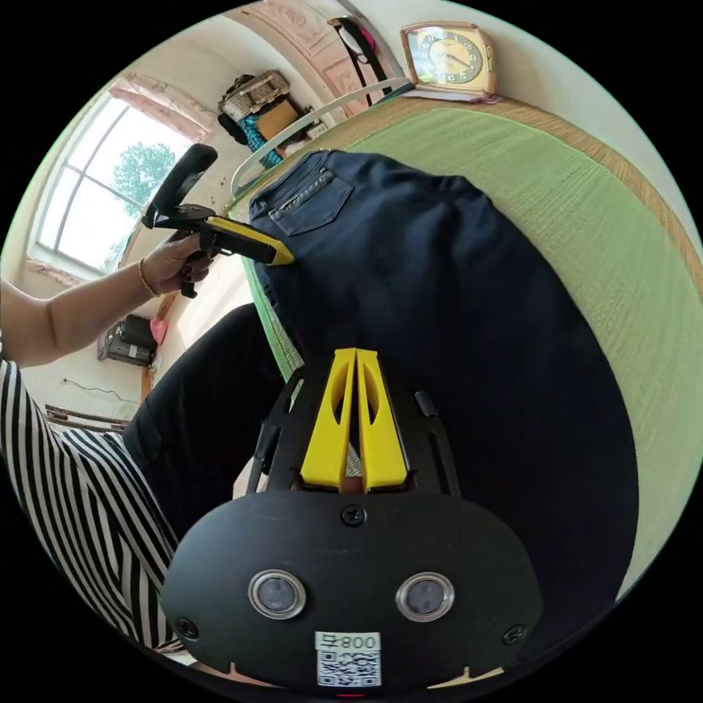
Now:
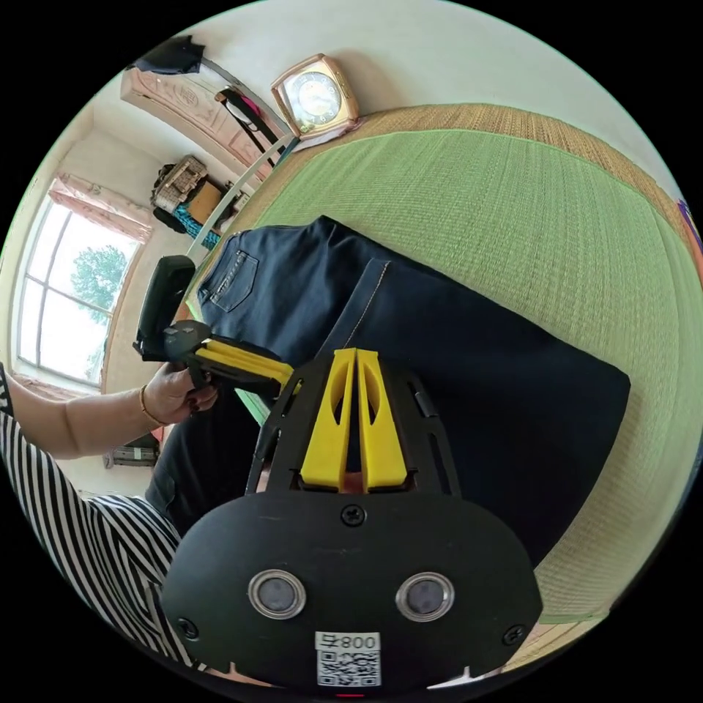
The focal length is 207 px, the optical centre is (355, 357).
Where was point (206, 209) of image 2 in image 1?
[277, 126]
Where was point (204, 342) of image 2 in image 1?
moved
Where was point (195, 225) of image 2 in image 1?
[258, 140]
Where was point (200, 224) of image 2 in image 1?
[264, 139]
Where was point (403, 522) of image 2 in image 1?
on the gripper
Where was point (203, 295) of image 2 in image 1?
[260, 208]
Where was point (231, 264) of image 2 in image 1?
[308, 181]
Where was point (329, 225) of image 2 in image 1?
[472, 188]
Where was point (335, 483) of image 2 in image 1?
on the gripper
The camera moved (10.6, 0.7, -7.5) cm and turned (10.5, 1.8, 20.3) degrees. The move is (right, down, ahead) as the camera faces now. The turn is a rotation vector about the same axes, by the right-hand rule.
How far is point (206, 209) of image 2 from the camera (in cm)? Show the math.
Match in image 1: (277, 126)
Lens distortion: too large to triangulate
Depth by eye ≈ 136.4 cm
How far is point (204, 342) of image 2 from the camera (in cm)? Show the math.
Match in image 1: it moved, so can't triangulate
Depth by eye ≈ 16.9 cm
